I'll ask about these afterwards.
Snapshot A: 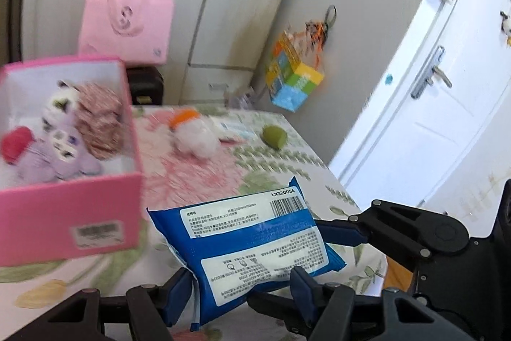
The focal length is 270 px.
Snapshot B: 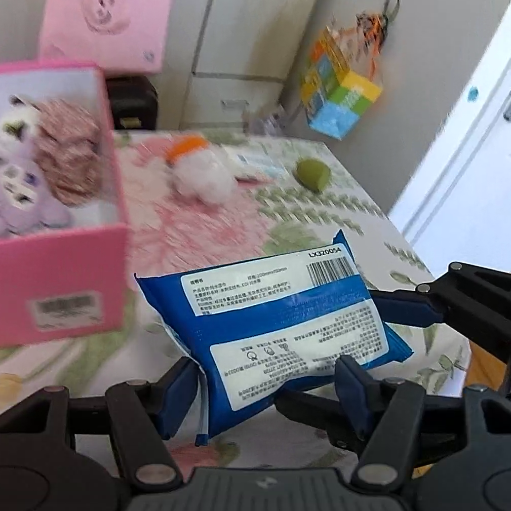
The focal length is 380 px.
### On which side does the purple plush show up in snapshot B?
left

